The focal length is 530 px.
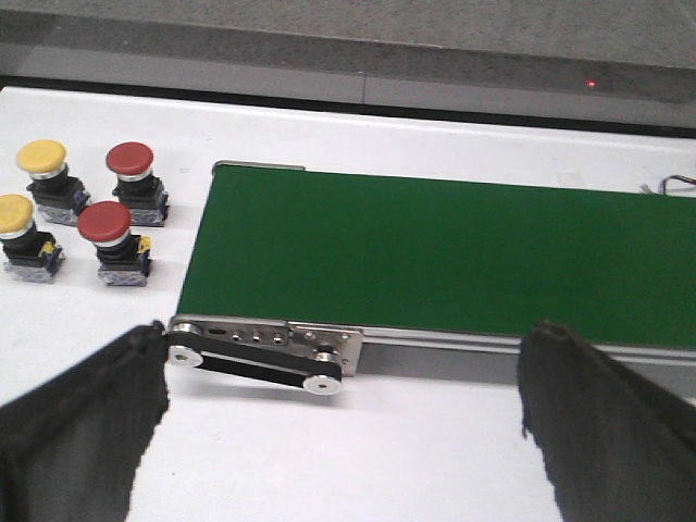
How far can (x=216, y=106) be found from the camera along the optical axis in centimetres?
61.1

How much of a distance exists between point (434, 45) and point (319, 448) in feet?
1.311

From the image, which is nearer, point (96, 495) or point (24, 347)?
point (96, 495)

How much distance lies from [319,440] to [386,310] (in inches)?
4.15

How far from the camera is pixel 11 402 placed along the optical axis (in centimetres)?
7.2

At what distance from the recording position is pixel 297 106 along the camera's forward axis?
62.2cm

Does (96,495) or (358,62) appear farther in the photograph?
(358,62)

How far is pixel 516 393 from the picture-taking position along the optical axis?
41.6cm

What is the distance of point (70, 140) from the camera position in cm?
55.7

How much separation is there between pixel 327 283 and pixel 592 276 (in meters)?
0.198

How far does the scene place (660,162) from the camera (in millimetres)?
598

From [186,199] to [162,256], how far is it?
70mm

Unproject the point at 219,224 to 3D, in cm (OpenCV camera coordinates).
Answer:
(-10.0, -1.0, 41.1)

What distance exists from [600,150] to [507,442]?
0.368m

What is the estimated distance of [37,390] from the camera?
0.076 meters

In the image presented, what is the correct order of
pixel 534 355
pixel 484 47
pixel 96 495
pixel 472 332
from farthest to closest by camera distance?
pixel 484 47 → pixel 472 332 → pixel 534 355 → pixel 96 495

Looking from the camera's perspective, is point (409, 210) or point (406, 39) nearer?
point (409, 210)

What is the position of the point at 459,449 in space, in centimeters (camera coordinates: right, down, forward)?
(7.9, 15.2, 38.4)

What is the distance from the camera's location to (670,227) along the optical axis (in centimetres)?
43.8

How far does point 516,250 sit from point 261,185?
21.0cm

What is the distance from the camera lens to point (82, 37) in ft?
1.842

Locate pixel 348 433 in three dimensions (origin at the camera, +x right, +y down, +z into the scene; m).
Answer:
(0.000, 0.142, 0.386)

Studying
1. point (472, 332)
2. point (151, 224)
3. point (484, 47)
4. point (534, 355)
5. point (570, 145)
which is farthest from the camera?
point (570, 145)
